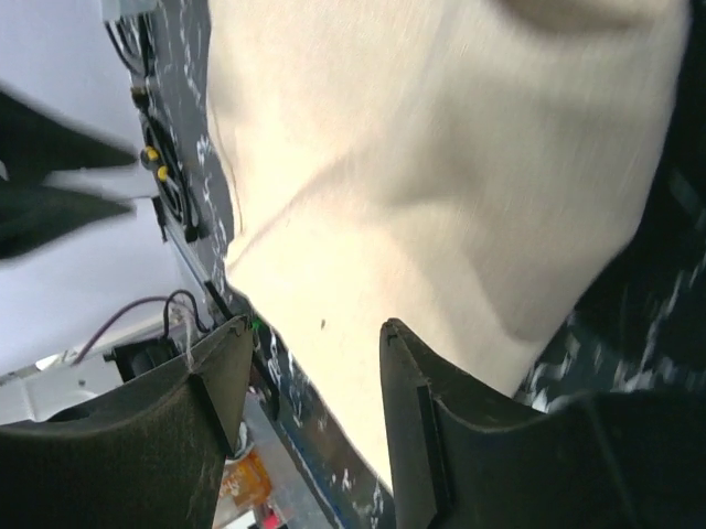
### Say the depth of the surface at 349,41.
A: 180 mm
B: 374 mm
A: 180 mm

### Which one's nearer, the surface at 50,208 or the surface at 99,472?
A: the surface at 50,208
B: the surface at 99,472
B: the surface at 99,472

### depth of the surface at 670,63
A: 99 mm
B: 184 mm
A: 99 mm

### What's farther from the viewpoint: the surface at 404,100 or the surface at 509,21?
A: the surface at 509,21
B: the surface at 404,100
B: the surface at 404,100

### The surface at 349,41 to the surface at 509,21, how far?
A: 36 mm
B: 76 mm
B: 76 mm

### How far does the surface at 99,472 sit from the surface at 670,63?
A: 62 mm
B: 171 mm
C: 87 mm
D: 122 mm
D: 122 mm

